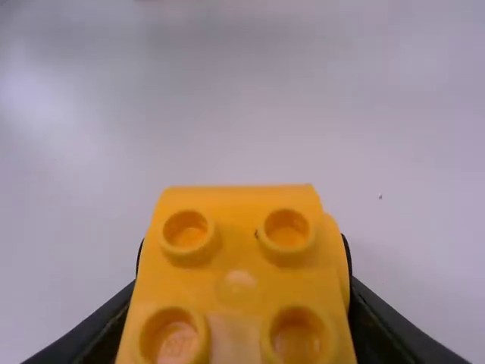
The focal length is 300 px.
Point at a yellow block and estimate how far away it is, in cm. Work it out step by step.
Location: (239, 262)
Endpoints: (137, 274), (348, 274)
Apparent size = 348 − 137 = 211 px
True size ≈ 5.1 cm
Distance = focal length × true size ÷ apparent size = 300 × 5.1 ÷ 211 = 7.3 cm
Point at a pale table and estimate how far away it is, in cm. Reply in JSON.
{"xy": [242, 114], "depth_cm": 18.3}
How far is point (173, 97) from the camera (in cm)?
20.2
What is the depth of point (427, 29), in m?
0.239
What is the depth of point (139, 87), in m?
0.215
